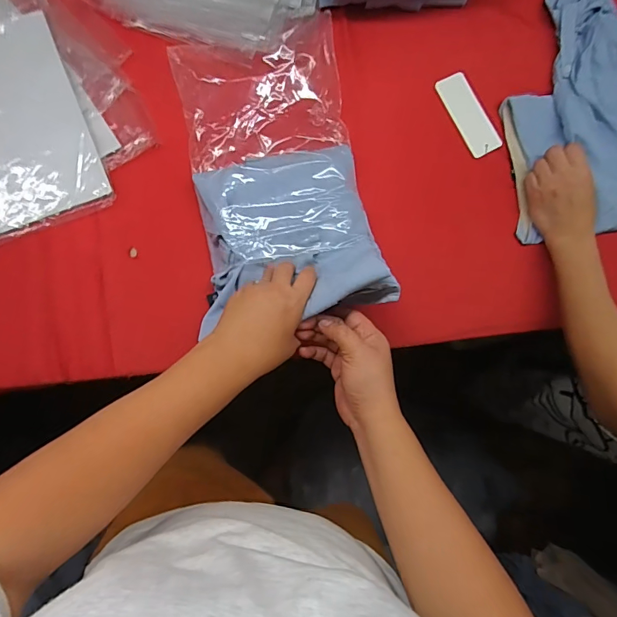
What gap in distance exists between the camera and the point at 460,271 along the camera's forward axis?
0.568 meters

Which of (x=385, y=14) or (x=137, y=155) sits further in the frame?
(x=385, y=14)

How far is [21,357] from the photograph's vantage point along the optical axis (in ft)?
1.635

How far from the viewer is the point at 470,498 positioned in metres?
1.248

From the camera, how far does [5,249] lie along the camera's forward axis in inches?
20.37

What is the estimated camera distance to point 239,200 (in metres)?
0.512

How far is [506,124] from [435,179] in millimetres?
134

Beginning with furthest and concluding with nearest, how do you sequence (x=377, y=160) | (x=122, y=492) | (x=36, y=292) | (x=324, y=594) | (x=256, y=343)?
1. (x=377, y=160)
2. (x=36, y=292)
3. (x=256, y=343)
4. (x=122, y=492)
5. (x=324, y=594)

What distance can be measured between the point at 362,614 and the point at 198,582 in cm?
10.1

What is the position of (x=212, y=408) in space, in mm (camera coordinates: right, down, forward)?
(-89, 93, 386)

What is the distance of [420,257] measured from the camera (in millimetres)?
571

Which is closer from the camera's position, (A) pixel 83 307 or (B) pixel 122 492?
(B) pixel 122 492

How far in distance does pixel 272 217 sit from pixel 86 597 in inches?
15.80

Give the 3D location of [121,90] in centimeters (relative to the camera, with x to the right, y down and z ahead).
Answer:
(-24.3, -28.3, 54.1)

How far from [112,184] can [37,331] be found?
0.664ft

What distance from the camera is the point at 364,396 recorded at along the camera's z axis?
0.415 m

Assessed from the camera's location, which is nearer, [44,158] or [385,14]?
[44,158]

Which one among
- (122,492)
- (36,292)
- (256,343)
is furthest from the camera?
(36,292)

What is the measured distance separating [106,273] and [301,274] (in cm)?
25.6

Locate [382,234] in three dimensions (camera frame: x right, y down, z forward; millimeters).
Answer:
(102, -102, 576)

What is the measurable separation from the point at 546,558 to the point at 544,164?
3.396 feet

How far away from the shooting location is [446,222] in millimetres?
573

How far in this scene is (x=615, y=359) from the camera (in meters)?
0.474
